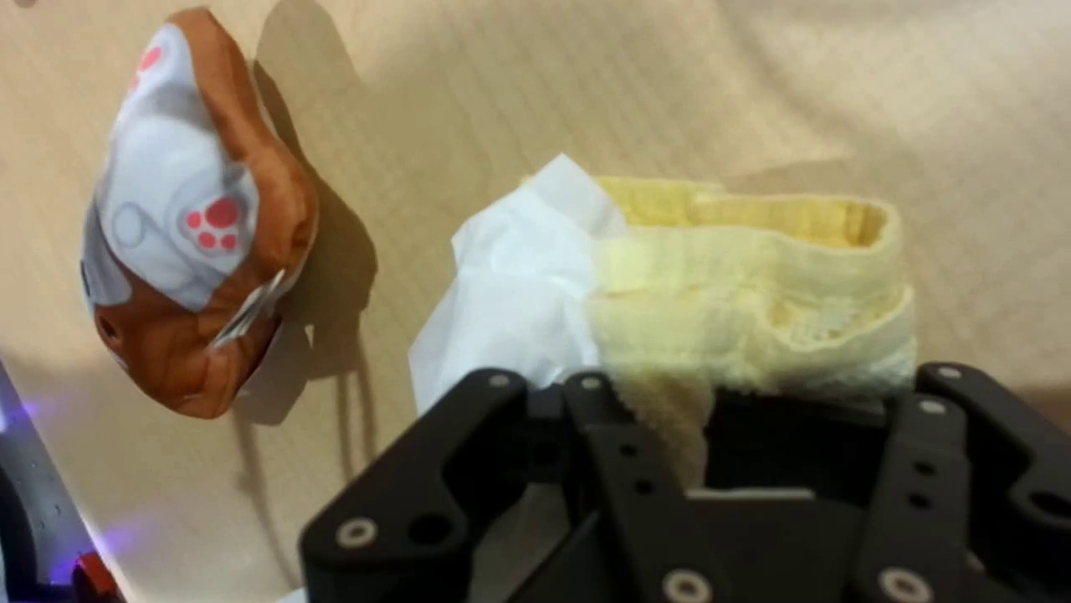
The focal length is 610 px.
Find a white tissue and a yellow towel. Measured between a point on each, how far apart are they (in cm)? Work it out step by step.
White tissue: pixel (507, 323), depth ≈ 14.6 cm
Yellow towel: pixel (753, 300), depth ≈ 12.4 cm
Gap in the image plane ≈ 5.1 cm
Depth gap = 14.6 - 12.4 = 2.2 cm
Straight-line distance = sqrt(gap in the image plane^2 + depth gap^2) = sqrt(5.1^2 + 2.2^2) = 5.6 cm
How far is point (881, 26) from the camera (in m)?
0.14
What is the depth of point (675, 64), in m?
0.16
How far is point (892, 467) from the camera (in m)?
0.09
